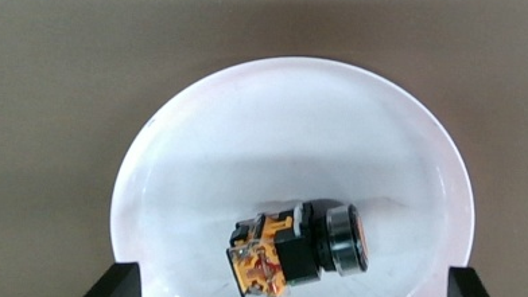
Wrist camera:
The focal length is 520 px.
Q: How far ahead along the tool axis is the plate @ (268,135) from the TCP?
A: Roughly 10.9 centimetres.
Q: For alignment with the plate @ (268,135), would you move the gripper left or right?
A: Left.
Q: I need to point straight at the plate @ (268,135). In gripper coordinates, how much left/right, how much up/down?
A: Left: 2.1 centimetres, up: 2.4 centimetres.
